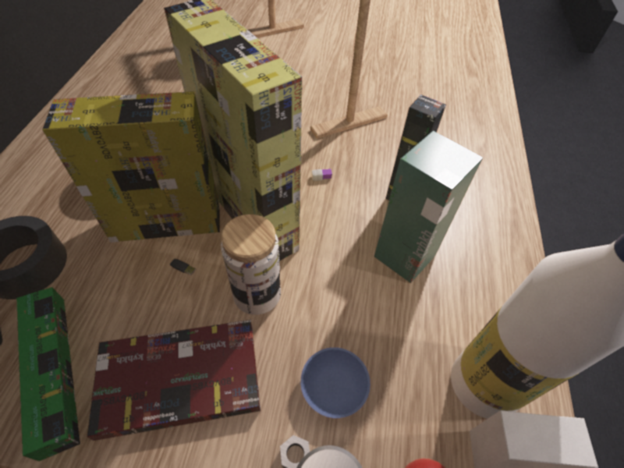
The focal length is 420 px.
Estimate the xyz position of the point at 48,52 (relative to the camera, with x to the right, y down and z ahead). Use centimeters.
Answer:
(-52.1, -35.9, 82.5)

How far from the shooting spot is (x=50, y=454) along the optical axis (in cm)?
46.3

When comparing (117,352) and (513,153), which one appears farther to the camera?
(513,153)

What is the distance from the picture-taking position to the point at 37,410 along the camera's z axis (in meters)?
0.46

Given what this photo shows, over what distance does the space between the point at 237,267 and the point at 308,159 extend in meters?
0.35

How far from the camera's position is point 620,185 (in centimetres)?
187.7

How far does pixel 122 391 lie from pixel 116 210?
246mm

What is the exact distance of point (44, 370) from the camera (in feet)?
1.61

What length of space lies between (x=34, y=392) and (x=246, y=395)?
23.9cm

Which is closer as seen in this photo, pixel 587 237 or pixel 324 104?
pixel 324 104

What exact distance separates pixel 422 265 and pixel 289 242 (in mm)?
196

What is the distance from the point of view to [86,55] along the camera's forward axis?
933 mm

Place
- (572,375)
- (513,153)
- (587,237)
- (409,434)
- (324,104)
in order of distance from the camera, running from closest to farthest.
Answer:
(572,375)
(409,434)
(513,153)
(324,104)
(587,237)

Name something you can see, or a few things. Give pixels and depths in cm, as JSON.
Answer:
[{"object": "bowl", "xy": [335, 382], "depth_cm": 52.5}, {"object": "plug", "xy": [182, 267], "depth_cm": 61.5}, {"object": "box", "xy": [173, 380], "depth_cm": 50.3}]

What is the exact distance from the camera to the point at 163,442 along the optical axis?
1.580 feet

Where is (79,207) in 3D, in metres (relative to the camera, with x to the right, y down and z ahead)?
(-0.382, -0.044, 0.686)

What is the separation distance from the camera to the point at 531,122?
6.986 feet

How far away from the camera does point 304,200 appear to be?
2.331ft
